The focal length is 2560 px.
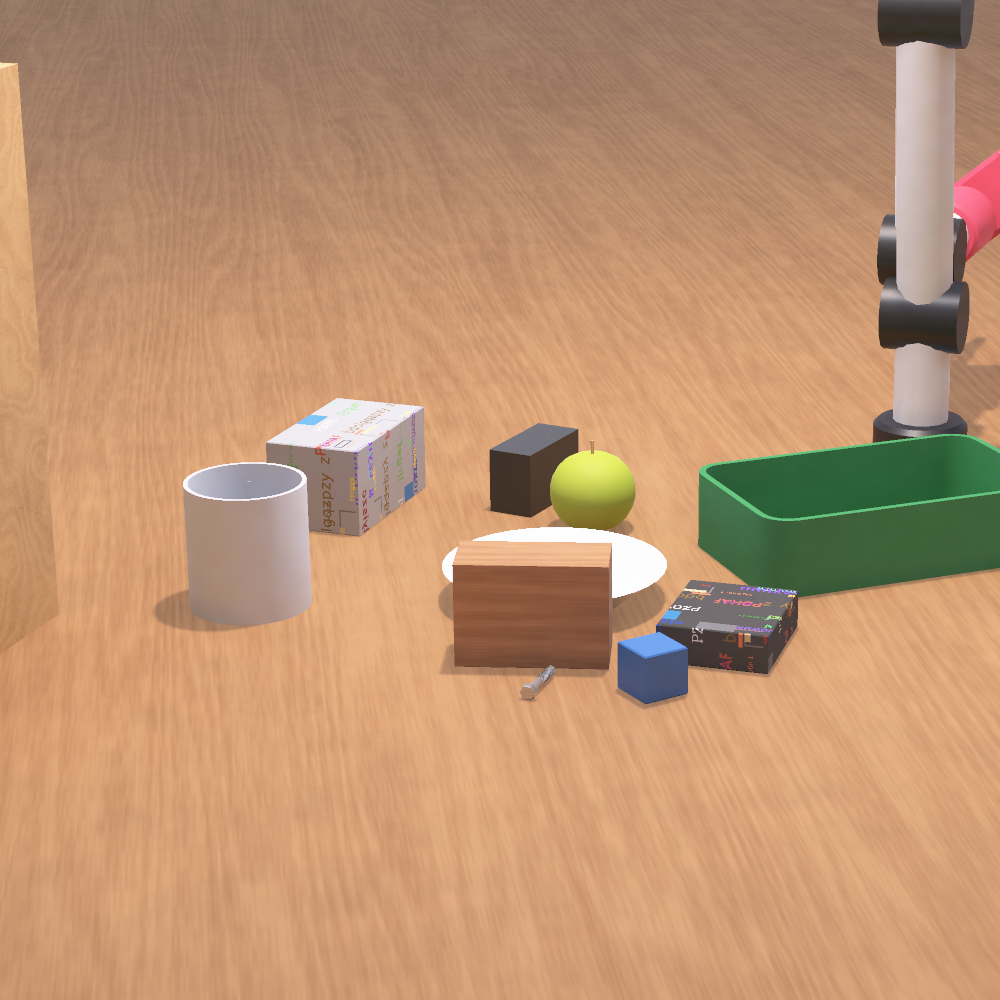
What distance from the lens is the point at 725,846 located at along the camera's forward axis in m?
1.40

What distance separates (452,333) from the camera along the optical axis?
2440mm

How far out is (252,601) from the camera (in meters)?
1.72

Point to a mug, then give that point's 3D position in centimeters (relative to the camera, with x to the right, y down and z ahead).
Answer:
(247, 543), at (-16.8, 2.9, 170.4)

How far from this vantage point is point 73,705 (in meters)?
1.60

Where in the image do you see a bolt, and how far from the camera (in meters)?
(536, 684), 1.599 meters

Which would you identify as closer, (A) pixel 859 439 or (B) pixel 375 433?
(B) pixel 375 433

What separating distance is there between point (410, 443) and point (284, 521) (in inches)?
10.46

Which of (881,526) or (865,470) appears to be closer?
(881,526)

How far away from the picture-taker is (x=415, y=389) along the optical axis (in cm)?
225.9

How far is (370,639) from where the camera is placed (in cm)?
169.4

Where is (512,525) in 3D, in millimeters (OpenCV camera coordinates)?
(9, 19, 1908)

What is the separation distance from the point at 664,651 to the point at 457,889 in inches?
11.14

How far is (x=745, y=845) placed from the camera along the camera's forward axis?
1397 mm

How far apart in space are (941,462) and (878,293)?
667mm

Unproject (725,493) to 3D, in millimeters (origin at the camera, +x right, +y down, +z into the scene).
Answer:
(158, -5, 1799)

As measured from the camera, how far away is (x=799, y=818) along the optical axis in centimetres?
142.8

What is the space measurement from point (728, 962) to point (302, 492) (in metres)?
0.56

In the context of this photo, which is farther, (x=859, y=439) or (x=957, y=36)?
(x=859, y=439)
